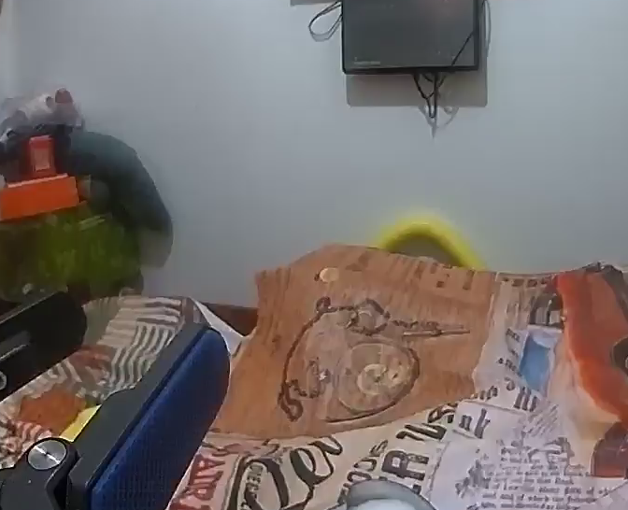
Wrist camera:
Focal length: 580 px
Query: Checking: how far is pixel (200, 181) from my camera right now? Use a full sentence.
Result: Pixel (200, 181) is at a depth of 1.93 meters.
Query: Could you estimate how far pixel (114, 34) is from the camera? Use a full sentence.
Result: The camera sees pixel (114, 34) at a depth of 1.90 meters.
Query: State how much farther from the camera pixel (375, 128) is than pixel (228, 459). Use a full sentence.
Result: Pixel (375, 128) sits deeper in the scene than pixel (228, 459), by 1.09 meters.
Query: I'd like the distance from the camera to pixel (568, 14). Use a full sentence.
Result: The distance from the camera to pixel (568, 14) is 1.37 meters.
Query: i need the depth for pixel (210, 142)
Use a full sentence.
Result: Along the camera's viewing axis, pixel (210, 142) is 1.87 meters out.
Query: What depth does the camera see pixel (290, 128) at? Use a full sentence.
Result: From the viewpoint of this photo, pixel (290, 128) is 1.76 meters away.
